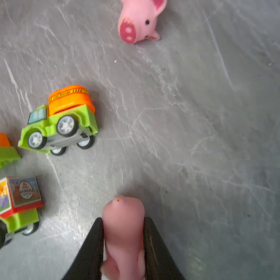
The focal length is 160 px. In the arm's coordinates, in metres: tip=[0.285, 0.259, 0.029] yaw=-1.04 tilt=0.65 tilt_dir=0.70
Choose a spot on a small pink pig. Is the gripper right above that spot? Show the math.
Small pink pig: pixel (123, 233)
Where the gripper would land: (125, 226)
Error right in the picture ≈ 0.001 m
Error up in the picture ≈ 0.000 m
Picture right, in the arm's axes = (cos(yaw), sin(yaw)) = (cos(-1.04), sin(-1.04)) = (0.506, -0.862)
Picture up, in the arm's axes = (-sin(yaw), cos(yaw)) = (0.862, 0.506)
Move = error right × picture right + error up × picture up = 0.001 × (0.506, -0.862) + 0.000 × (0.862, 0.506) = (0.001, -0.001) m
Goal = tip + move = (0.285, 0.259) + (0.001, -0.001) = (0.286, 0.258) m
Length of the move = √(0.001² + (-0.001)²) = 0.001 m
Lined up (within 0.02 m)? 0.001 < 0.02, so yes
